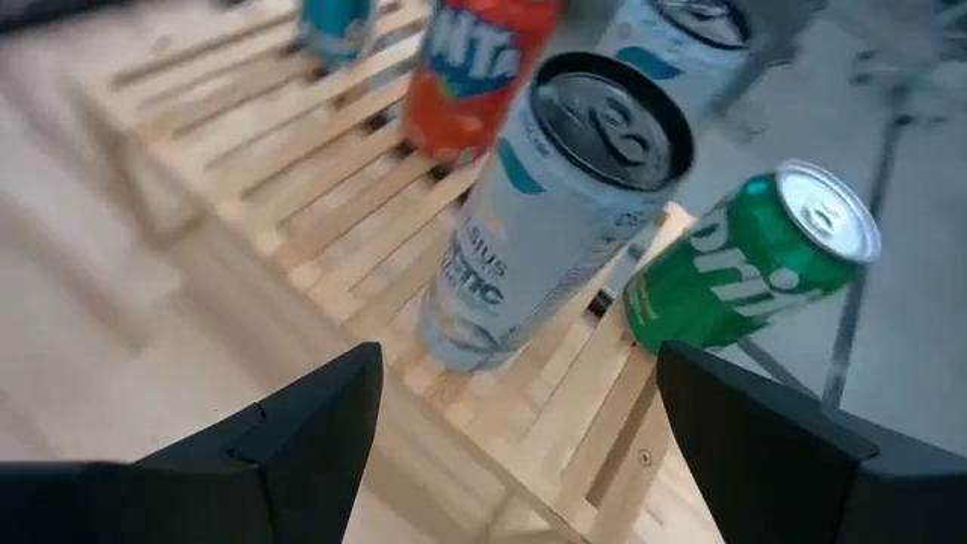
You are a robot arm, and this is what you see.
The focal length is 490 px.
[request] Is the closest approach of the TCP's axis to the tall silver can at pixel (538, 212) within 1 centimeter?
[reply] No.
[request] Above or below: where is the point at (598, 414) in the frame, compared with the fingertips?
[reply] Below.
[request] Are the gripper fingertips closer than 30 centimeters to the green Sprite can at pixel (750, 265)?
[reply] Yes.
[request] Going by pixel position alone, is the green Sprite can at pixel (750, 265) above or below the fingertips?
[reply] Above.
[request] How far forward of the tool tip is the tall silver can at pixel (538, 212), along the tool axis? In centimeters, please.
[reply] 6 centimeters.
